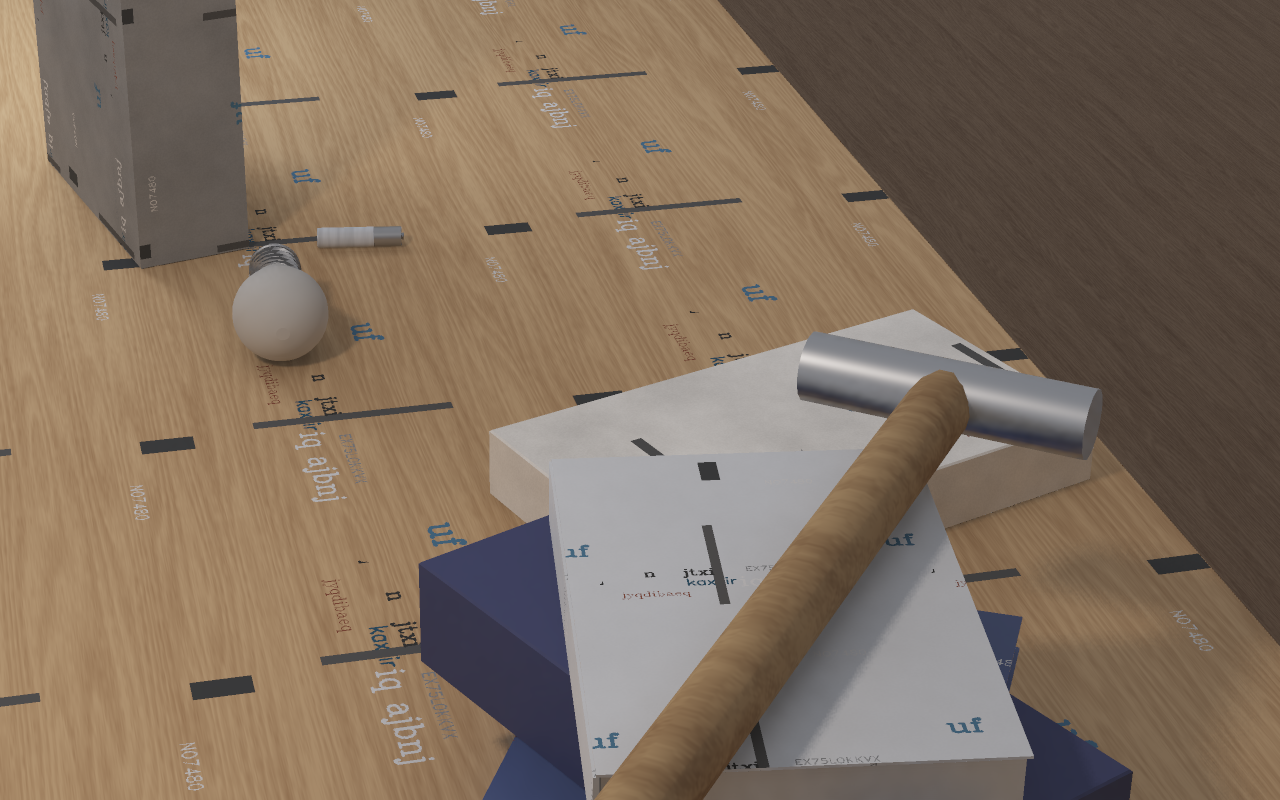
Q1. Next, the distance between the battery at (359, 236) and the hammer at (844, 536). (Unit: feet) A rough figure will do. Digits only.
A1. 2

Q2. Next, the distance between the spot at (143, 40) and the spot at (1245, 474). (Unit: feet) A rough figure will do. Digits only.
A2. 7

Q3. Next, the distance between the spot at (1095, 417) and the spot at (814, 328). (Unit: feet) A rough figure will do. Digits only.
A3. 1

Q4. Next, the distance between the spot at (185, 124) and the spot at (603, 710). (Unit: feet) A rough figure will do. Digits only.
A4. 2

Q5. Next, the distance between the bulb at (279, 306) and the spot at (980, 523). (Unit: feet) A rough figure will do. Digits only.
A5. 1

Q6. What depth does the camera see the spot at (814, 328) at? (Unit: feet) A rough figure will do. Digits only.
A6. 4

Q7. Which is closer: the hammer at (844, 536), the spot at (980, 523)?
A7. hammer at (844, 536)

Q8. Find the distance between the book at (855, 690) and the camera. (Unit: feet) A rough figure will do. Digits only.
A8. 3

